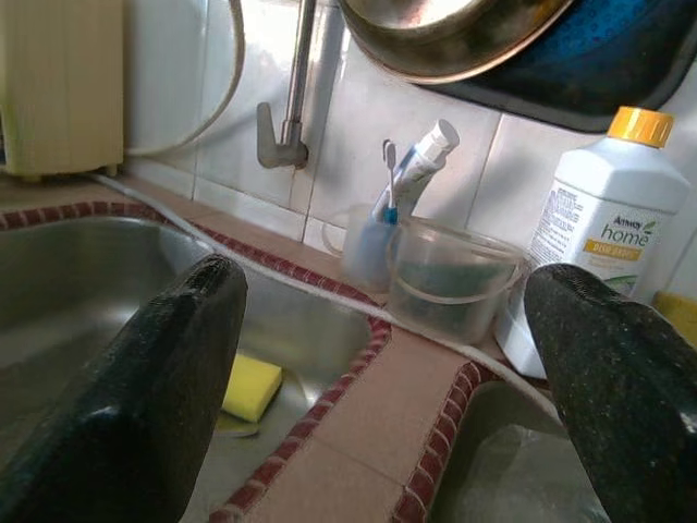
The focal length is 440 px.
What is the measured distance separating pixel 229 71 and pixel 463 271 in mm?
392

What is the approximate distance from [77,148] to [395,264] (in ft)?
1.479

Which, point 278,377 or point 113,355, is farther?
point 278,377

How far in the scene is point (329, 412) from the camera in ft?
0.947

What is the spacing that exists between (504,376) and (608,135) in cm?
21.0

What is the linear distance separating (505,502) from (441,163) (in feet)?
0.940

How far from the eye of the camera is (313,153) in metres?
0.527

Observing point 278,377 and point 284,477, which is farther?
point 278,377

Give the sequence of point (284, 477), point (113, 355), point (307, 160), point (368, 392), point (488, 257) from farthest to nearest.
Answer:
point (307, 160)
point (488, 257)
point (368, 392)
point (284, 477)
point (113, 355)

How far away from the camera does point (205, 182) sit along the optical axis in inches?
24.11

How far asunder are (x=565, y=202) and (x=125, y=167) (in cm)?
60.4

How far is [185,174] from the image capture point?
62.4cm

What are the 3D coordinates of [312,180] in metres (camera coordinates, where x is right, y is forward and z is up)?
(-0.043, 0.537, 0.093)

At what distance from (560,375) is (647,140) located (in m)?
0.314

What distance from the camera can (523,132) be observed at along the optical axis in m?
0.422

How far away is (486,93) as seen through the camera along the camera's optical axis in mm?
409

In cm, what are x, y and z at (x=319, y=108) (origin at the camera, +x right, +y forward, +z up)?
(-3.2, 50.8, 17.1)

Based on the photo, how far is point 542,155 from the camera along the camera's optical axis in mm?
420

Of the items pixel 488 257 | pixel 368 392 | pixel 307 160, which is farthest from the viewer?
pixel 307 160

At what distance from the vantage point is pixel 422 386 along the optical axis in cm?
33.5

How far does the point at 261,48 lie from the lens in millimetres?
522

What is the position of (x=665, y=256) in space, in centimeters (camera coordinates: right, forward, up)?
(28.9, 39.4, 0.0)

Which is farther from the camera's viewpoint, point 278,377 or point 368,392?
point 278,377
